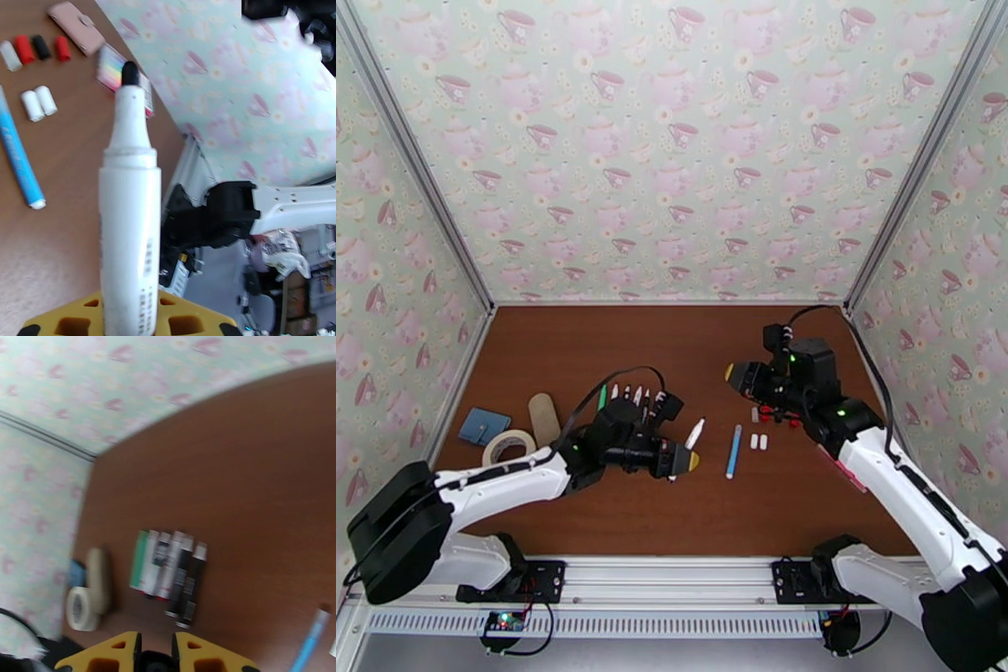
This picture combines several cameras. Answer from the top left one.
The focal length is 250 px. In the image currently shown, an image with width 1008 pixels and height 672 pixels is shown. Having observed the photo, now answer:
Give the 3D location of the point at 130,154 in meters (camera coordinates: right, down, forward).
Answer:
(-0.008, -0.003, 0.050)

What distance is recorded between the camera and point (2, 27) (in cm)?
22.2

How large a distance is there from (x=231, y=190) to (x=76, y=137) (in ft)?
0.72

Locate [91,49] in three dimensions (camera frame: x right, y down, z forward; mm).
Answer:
(-118, -194, 356)

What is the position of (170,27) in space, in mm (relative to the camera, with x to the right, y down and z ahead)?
(16, -335, 527)

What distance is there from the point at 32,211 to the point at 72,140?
0.11 metres

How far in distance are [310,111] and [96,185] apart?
0.55 metres

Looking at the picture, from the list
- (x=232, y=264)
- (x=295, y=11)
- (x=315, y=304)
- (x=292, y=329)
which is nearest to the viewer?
(x=295, y=11)

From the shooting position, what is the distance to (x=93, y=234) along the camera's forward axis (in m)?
0.27

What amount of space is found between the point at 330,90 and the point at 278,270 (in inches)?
25.14

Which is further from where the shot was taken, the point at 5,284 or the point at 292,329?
the point at 292,329

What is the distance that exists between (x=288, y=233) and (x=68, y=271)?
82.7 cm

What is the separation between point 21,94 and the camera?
0.765 ft

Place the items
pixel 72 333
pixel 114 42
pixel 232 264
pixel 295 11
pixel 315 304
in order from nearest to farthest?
pixel 72 333
pixel 295 11
pixel 114 42
pixel 232 264
pixel 315 304

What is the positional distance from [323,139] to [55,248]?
0.66 metres

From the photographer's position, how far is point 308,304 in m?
2.04

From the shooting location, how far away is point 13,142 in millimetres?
200

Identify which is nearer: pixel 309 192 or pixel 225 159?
pixel 309 192

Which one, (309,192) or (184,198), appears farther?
(184,198)

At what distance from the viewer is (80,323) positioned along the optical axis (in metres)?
0.07

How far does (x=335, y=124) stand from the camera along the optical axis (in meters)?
0.54

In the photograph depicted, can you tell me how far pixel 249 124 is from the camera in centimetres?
60.5

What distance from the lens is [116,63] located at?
0.41 metres
